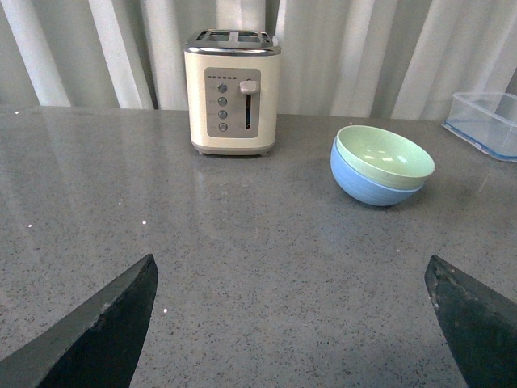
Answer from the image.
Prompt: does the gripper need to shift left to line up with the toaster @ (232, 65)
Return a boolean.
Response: True

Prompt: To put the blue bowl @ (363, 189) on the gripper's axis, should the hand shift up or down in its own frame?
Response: You'd move down.

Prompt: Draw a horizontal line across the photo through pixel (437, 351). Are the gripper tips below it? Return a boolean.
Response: False.

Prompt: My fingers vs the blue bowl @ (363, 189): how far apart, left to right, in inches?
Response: From here, 5.2 in to the right.

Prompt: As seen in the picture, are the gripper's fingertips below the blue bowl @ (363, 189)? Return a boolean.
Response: True.

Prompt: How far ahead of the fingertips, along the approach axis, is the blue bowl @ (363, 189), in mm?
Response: The blue bowl @ (363, 189) is 299 mm ahead.

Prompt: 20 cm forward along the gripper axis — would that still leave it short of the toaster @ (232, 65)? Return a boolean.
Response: True

